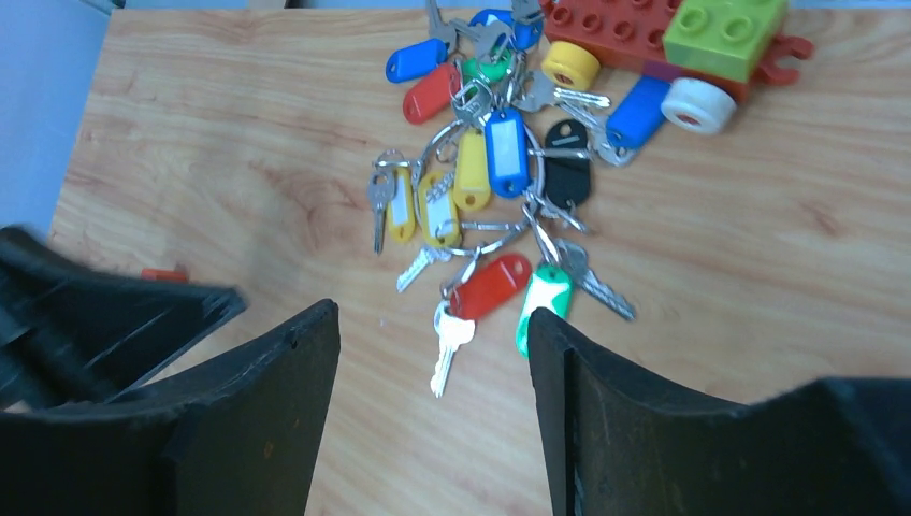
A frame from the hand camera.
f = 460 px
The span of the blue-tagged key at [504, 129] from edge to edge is 0.8 in.
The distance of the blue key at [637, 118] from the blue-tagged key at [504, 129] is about 2.6 in.
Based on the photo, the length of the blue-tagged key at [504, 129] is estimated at 1.9 in.
